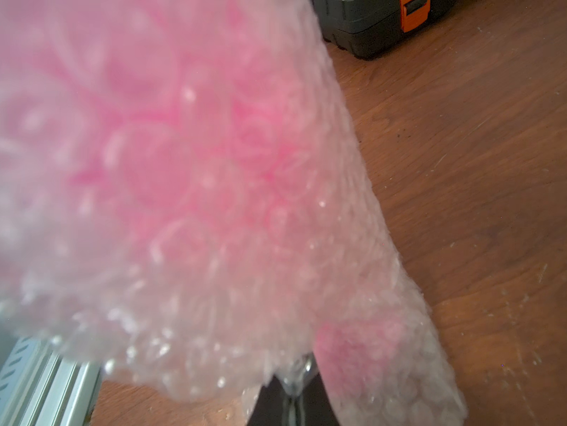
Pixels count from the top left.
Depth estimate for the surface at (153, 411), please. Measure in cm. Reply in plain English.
From where the picture was taken, the surface at (153, 411) is about 15.6 cm away.
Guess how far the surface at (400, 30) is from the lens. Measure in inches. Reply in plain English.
The range from the camera to the surface at (400, 30) is 10.2 in.
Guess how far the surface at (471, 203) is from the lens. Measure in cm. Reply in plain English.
Along the camera's viewing axis, the surface at (471, 203) is 13.2 cm out.
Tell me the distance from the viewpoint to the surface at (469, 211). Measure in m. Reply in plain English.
In this image, the depth of the surface at (469, 211) is roughly 0.130 m.
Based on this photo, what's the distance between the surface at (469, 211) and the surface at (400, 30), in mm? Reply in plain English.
The segment joining the surface at (469, 211) and the surface at (400, 30) has a length of 233 mm.
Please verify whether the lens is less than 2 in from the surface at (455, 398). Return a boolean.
False
